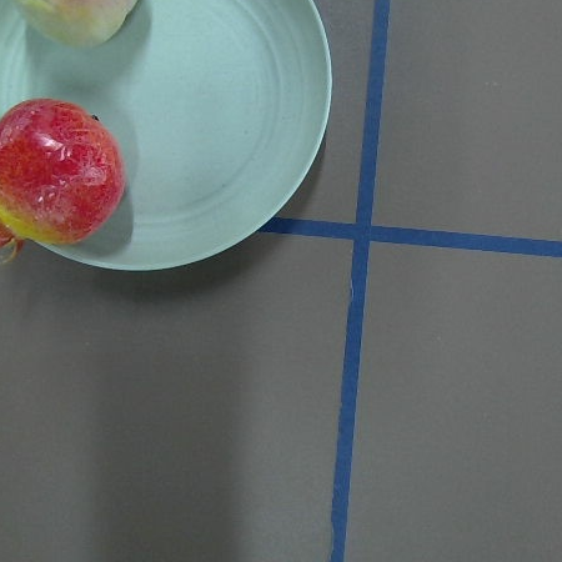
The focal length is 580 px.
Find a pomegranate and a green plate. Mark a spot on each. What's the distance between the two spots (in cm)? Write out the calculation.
Pomegranate: at (49, 162), depth ≈ 29.8 cm
Green plate: at (210, 86), depth ≈ 37.4 cm
Difference in the image plane ≈ 9.6 cm
Depth difference = 37.4 - 29.8 = 7.6 cm
Total distance = √(difference in the image plane² + depth difference²) = √(9.6² + 7.6²) = 12.2 cm
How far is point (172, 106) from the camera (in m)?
0.373
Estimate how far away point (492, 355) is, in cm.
37.2
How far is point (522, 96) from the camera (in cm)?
38.2
